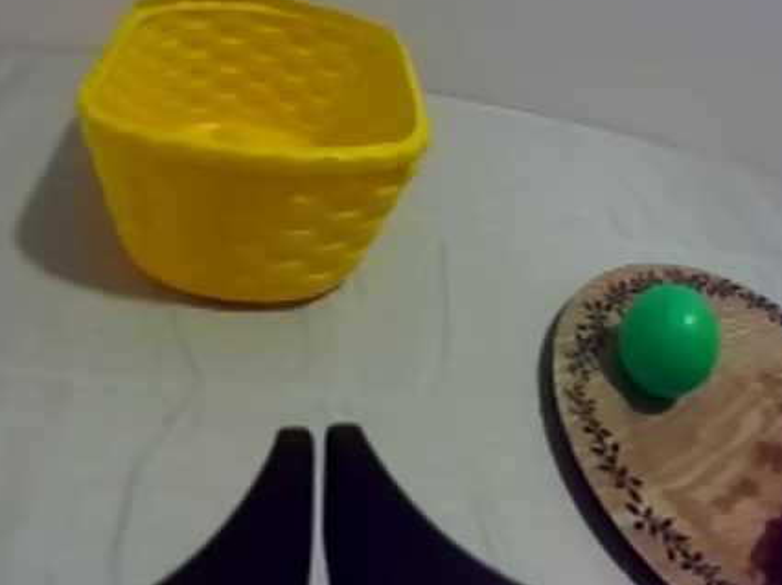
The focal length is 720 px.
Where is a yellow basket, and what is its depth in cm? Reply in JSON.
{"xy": [254, 126], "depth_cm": 54.9}
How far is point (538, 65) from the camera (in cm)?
65.6
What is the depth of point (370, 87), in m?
0.487
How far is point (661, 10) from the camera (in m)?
0.609
